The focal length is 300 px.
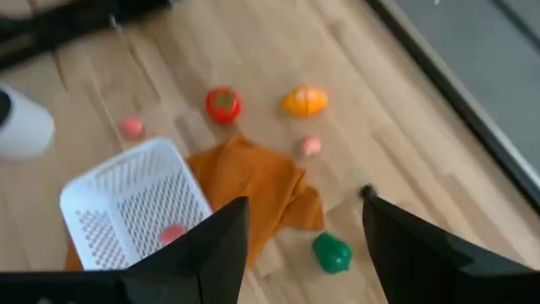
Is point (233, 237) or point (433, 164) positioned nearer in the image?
point (233, 237)

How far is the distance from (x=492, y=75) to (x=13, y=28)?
181.6 cm

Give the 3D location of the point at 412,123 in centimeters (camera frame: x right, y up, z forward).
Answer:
(23.4, 4.7, 48.1)

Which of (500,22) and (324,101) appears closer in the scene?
(324,101)

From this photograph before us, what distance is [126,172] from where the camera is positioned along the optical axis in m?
0.401

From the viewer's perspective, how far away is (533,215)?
0.435 m

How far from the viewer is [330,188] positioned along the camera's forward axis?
0.450m

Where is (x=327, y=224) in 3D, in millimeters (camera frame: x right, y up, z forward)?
(84, -106, 434)

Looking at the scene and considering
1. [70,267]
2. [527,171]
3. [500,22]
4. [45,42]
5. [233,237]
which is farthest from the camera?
[500,22]

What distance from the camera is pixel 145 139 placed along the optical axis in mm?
476

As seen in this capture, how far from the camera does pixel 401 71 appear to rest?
1.674 ft

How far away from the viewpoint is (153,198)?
438 millimetres

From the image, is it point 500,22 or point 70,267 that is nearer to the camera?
point 70,267

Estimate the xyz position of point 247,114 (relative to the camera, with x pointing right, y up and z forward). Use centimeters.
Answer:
(-3.5, 6.1, 48.8)

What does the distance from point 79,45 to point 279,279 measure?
512 mm

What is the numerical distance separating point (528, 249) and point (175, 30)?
2.185 feet

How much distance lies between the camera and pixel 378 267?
9.0 cm

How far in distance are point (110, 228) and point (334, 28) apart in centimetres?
48.6

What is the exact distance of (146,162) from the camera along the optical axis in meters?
0.404

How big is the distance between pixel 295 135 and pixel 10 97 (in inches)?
15.89

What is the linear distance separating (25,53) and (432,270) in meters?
0.663

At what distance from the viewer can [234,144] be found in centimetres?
44.6

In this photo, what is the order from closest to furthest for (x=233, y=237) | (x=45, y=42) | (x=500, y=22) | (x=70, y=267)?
(x=233, y=237)
(x=70, y=267)
(x=45, y=42)
(x=500, y=22)
